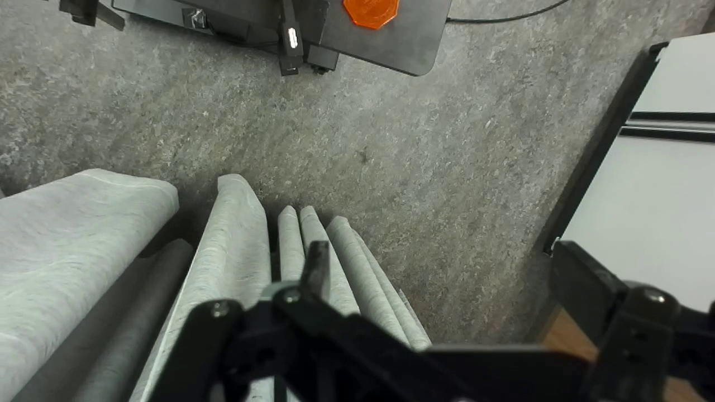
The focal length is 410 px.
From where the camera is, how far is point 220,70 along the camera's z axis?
4.206 ft

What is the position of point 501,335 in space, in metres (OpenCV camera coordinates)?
(0.620, 0.587, 1.790)

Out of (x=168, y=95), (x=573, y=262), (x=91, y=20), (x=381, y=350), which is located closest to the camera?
(x=381, y=350)

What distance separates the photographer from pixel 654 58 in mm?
1566

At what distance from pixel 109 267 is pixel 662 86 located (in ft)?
5.987

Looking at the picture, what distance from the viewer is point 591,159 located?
1649 millimetres

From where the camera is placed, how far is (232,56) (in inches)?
50.45

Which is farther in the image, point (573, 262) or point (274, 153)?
point (274, 153)

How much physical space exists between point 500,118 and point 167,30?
1.166 metres

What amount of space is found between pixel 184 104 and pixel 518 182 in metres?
1.247

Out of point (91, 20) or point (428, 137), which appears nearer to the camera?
point (91, 20)

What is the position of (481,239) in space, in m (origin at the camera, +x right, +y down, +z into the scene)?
(0.488, 0.153, 1.643)

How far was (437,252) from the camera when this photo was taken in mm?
1607

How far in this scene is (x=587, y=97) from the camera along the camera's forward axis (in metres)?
1.609

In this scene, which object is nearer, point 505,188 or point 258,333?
point 258,333

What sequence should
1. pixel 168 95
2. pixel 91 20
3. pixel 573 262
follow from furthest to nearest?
pixel 168 95, pixel 91 20, pixel 573 262

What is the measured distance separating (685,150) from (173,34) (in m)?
1.680

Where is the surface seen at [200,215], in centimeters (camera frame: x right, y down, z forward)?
(-52.9, 4.5, 136.2)

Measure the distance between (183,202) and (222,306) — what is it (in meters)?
1.347

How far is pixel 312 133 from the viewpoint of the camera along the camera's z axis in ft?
4.549

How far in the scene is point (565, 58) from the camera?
5.076ft

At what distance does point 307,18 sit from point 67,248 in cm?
49.2

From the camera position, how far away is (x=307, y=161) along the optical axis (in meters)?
1.403
